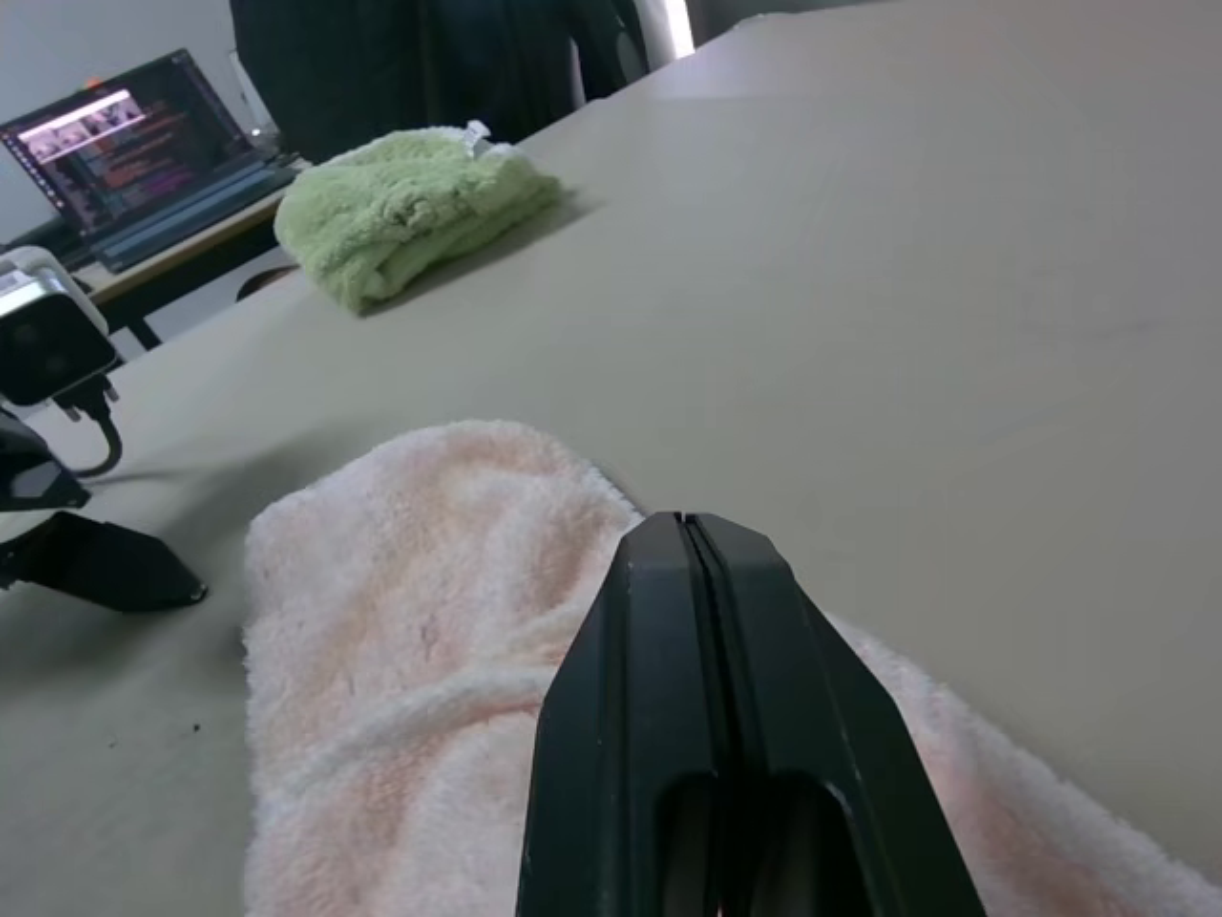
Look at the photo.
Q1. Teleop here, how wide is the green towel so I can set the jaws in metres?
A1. 0.138 m.

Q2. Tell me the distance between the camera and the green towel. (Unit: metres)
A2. 0.408 m.

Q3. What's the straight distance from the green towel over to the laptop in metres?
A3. 1.059 m.

